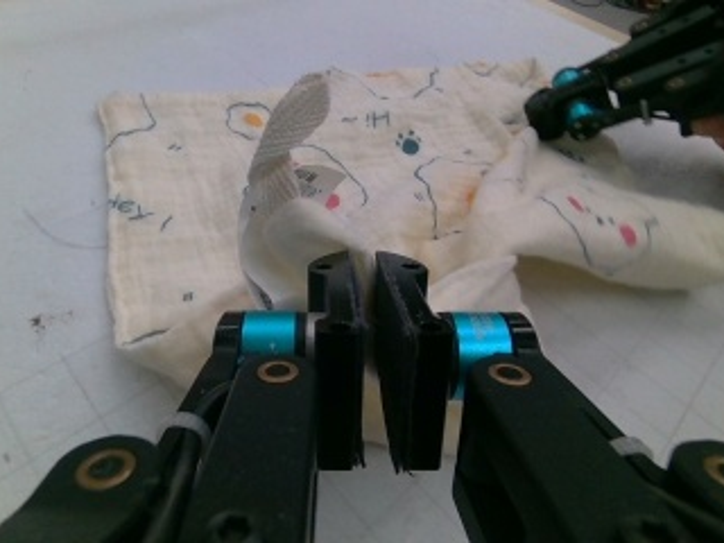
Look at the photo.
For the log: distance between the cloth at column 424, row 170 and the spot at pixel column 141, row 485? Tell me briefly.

Roughly 208 millimeters in a straight line.

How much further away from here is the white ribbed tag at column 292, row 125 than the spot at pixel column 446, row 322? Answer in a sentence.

That's about 49 millimeters.

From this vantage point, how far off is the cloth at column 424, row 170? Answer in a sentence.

That's 238 millimeters.

